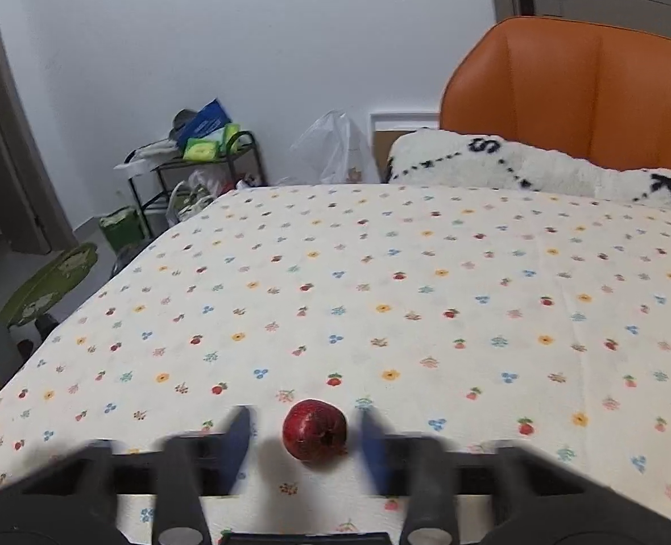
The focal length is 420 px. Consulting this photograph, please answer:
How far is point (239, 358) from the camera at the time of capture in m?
0.212

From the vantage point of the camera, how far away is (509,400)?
16.5 cm

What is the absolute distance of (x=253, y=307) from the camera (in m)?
0.248

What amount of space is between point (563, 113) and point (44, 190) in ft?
8.366

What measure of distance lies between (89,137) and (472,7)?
201.9cm

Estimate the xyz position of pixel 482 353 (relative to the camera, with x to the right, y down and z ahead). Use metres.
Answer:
(0.070, 0.037, 0.190)

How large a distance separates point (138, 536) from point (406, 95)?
156.8cm

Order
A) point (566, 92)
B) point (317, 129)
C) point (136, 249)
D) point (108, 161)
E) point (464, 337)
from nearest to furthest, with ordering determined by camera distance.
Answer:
1. point (464, 337)
2. point (566, 92)
3. point (317, 129)
4. point (136, 249)
5. point (108, 161)

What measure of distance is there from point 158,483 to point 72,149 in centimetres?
267.3

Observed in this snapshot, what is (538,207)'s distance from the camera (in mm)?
308

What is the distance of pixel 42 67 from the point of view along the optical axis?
1.821 meters

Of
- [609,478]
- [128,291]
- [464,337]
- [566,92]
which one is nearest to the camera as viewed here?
[609,478]

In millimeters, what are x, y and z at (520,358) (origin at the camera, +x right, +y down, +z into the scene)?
(88, 39, 184)

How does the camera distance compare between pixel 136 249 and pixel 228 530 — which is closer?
pixel 228 530

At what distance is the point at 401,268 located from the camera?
259 millimetres

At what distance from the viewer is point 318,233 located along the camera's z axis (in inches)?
12.43

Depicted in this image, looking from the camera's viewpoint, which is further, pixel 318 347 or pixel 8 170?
pixel 8 170

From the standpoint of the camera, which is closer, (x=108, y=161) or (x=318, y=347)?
(x=318, y=347)

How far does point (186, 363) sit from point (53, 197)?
100.33 inches

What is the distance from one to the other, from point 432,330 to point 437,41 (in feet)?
4.646

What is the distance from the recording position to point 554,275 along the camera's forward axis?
23.3 cm

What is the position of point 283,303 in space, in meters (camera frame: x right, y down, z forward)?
(-0.030, 0.018, 0.246)

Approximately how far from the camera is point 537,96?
0.581 metres
